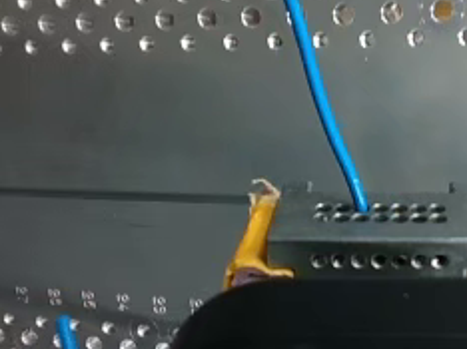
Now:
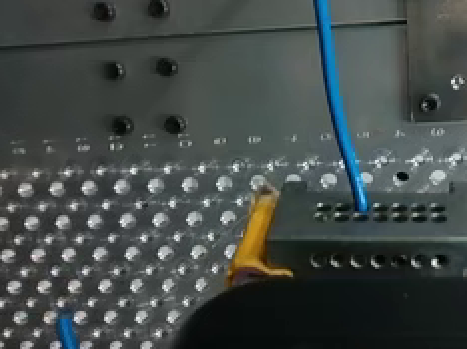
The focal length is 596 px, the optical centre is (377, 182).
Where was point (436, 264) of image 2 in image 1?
moved
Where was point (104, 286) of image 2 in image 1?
out of view
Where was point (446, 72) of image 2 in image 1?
out of view
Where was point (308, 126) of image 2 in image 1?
out of view
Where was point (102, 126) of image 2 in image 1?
out of view
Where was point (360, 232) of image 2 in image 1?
moved
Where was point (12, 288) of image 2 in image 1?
out of view
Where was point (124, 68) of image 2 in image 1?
out of view
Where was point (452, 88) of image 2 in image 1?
out of view
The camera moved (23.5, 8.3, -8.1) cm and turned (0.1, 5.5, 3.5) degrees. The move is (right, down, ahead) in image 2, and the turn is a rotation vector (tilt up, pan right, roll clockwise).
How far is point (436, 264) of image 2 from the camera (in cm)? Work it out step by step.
In image 1: it moved, so can't triangulate
Depth ≈ 11.4 cm
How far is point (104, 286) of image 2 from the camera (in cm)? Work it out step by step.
In image 1: out of view, so can't triangulate
Depth ≈ 36.3 cm
